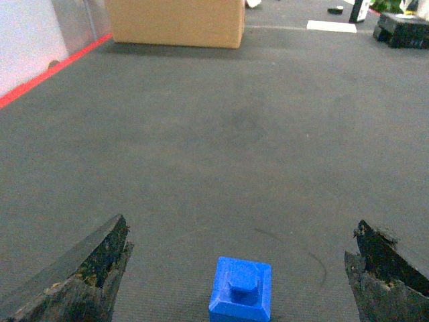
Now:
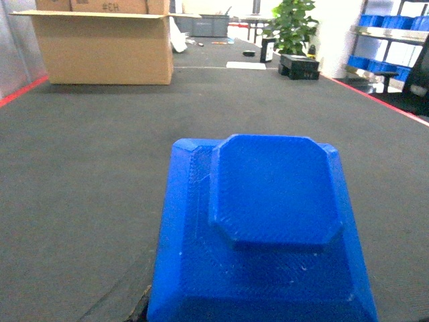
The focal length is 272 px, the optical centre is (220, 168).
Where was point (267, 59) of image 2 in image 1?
[358, 18]
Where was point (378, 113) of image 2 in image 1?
out of view
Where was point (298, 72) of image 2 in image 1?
[403, 39]
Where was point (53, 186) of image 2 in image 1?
[100, 172]
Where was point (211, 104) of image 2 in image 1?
[286, 77]
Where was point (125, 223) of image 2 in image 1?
[172, 240]
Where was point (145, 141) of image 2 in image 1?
[205, 123]
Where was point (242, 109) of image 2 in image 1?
[325, 87]
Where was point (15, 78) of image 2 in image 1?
[80, 35]
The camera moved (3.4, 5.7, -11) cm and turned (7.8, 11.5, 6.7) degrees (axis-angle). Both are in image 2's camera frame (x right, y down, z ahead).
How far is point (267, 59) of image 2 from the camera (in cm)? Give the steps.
Match in image 1: (358, 18)
Lens distortion: small
With the camera's turn undone = (358, 18) rotated by (-7.8, -11.5, -6.7) degrees = (275, 61)
Parallax in x = 275 - 267 = 8 px, too small to triangulate
Estimated depth ≈ 159.7 cm
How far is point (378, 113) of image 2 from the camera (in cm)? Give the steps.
Match in image 1: out of view, so can't triangulate
Estimated depth ≈ 90.9 cm
